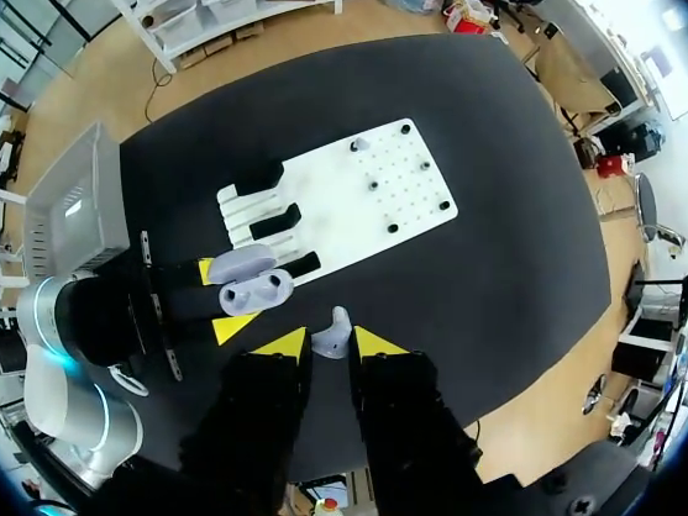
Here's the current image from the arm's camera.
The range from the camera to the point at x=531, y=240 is 342 millimeters.
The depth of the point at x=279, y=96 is 334 millimeters.
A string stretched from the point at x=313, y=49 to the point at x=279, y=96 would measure 1187 millimeters.
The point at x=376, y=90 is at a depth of 338 millimeters.
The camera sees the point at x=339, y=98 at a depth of 336 millimeters.
